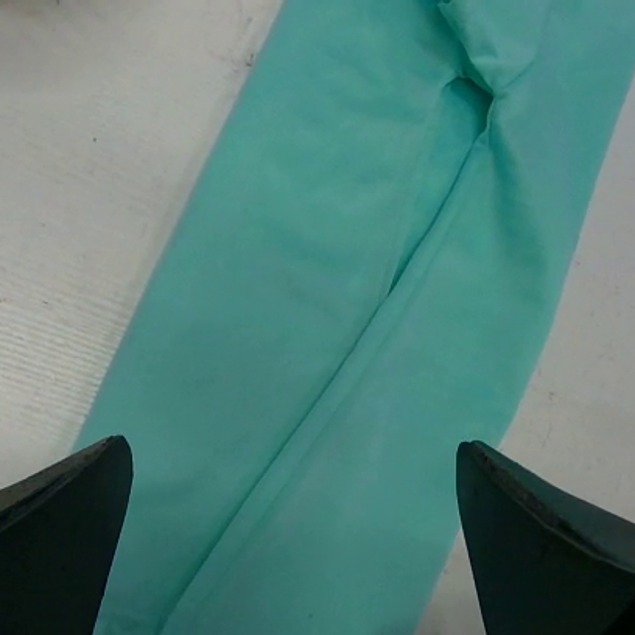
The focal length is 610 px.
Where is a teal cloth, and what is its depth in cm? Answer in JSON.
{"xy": [344, 312], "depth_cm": 33.4}
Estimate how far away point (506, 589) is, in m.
0.111
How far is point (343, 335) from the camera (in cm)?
33.2
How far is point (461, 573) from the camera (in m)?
0.350
